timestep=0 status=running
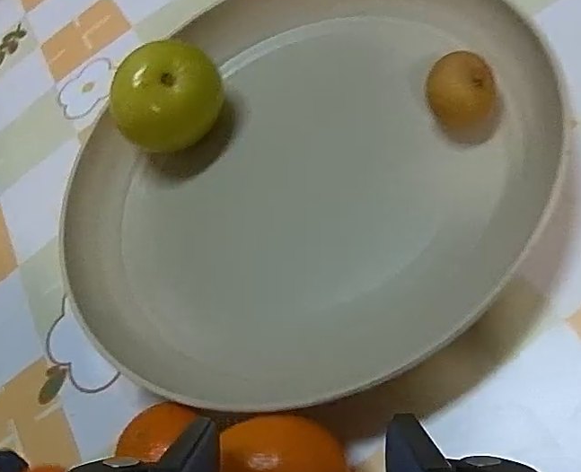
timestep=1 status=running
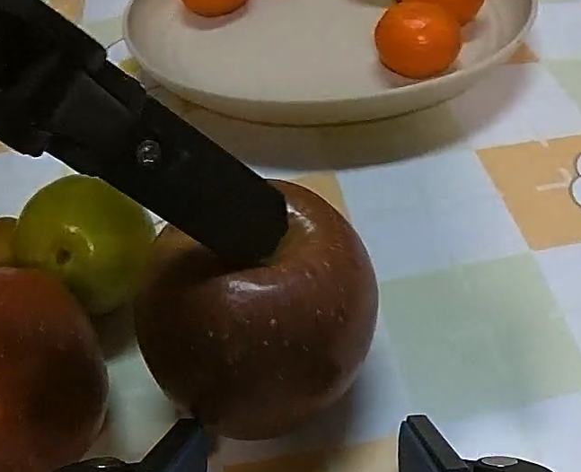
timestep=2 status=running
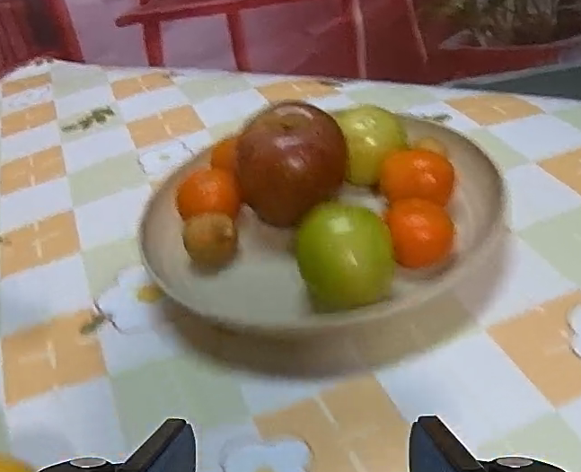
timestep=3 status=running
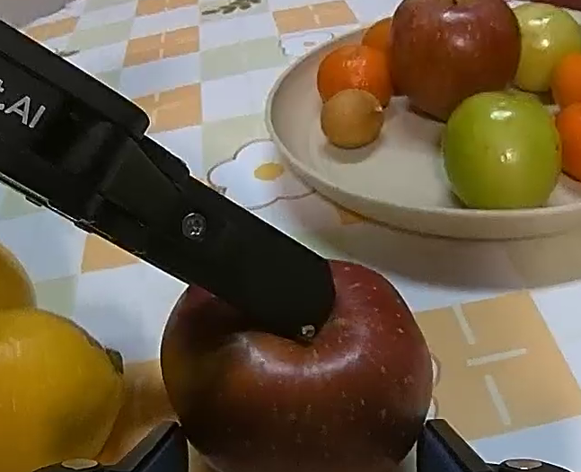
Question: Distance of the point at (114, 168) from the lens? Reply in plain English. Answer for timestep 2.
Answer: Measured from the camera, the point at (114, 168) is 0.477 metres away.

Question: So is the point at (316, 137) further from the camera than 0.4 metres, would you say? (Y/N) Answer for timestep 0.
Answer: N

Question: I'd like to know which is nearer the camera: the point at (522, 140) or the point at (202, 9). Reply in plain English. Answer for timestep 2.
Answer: In the comparison between the point at (522, 140) and the point at (202, 9), the closer to the camera is the point at (522, 140).

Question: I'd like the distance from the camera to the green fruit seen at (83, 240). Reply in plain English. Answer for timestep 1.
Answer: The depth of the green fruit seen at (83, 240) is 0.195 metres.

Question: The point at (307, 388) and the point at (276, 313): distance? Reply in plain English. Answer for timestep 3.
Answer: A string stretched from the point at (307, 388) to the point at (276, 313) would measure 0.016 metres.

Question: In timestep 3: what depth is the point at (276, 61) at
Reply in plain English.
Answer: The camera is separated from the point at (276, 61) by 0.412 metres.

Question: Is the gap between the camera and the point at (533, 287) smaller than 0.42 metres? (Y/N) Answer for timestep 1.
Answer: Y

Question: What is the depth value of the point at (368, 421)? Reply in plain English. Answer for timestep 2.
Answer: By my estimate, the point at (368, 421) is 0.268 metres from the camera.

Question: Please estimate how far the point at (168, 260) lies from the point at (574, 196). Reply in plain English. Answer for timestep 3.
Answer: The vector from the point at (168, 260) to the point at (574, 196) has a length of 0.187 metres.

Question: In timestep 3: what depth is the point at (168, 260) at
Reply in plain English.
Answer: The estimated depth of the point at (168, 260) from the camera is 0.129 metres.

